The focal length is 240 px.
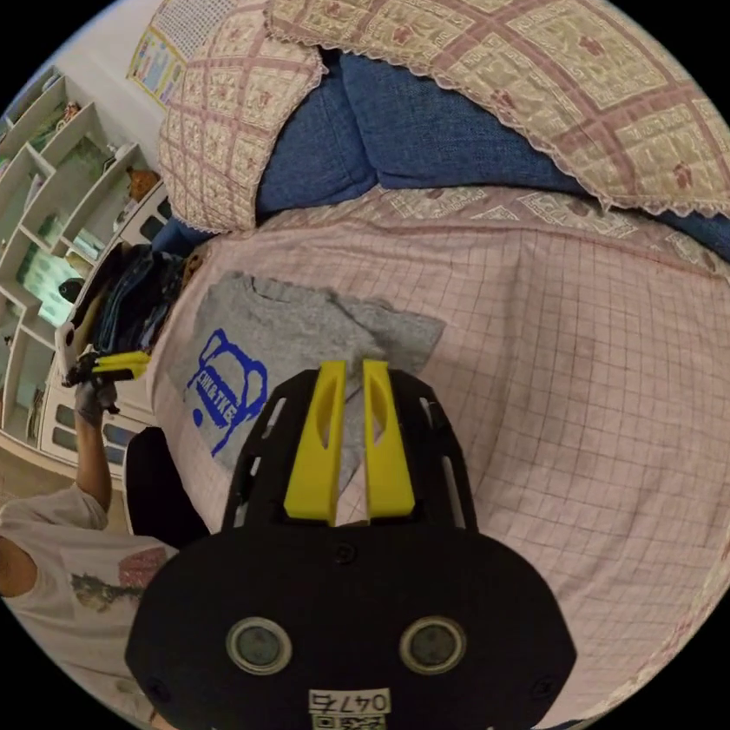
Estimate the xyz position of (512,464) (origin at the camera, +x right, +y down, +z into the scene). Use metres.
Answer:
(0.131, 0.088, 0.181)

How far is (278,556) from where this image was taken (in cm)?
4.2

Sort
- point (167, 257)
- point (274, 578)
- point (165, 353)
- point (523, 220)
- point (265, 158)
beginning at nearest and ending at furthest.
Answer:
point (274, 578) < point (523, 220) < point (265, 158) < point (165, 353) < point (167, 257)

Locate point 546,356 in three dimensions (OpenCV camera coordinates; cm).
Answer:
(17.7, -0.9, 19.9)

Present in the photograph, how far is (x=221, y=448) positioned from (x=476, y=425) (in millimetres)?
374

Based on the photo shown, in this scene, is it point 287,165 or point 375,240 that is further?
point 287,165

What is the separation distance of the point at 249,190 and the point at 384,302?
1.799ft

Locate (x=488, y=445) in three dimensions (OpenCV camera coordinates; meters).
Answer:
(0.112, 0.073, 0.197)

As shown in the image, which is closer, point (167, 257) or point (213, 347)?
point (213, 347)

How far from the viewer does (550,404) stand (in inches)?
7.21

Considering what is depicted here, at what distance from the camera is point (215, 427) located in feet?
1.22

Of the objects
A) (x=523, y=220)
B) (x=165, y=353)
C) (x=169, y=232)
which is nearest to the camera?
(x=523, y=220)

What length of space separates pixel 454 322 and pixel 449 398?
0.09 meters

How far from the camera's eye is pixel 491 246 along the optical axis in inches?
10.52

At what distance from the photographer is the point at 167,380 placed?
551 mm

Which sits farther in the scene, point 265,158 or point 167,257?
point 167,257

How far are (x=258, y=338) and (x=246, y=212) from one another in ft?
1.62

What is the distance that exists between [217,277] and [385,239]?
1.864 feet

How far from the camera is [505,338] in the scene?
0.735ft

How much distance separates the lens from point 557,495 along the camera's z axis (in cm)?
15.2

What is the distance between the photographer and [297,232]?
490 millimetres

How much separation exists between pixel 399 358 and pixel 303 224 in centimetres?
47.5

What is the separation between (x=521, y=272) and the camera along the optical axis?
234 mm
